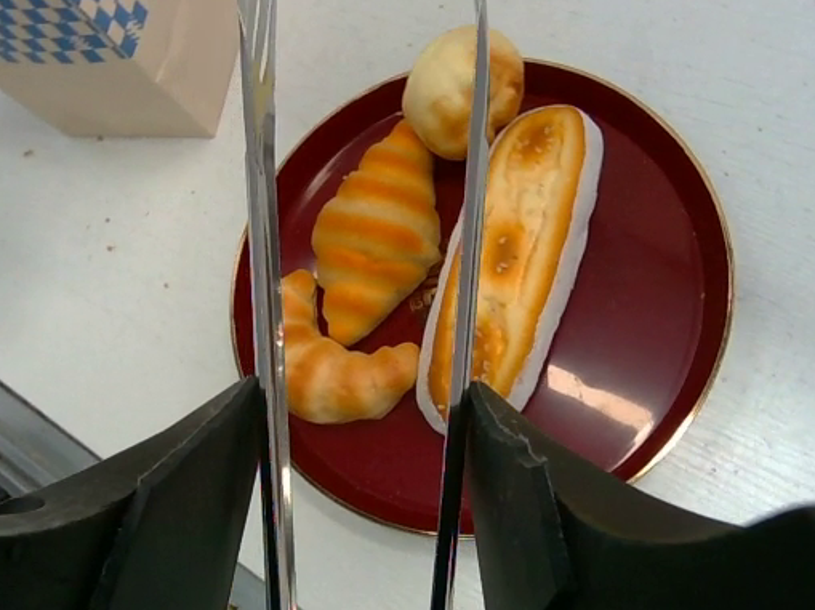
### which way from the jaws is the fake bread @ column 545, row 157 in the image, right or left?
Right

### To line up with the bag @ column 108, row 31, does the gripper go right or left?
Left

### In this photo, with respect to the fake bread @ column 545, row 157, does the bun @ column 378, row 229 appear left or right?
Left

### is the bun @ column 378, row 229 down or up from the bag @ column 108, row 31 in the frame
Down

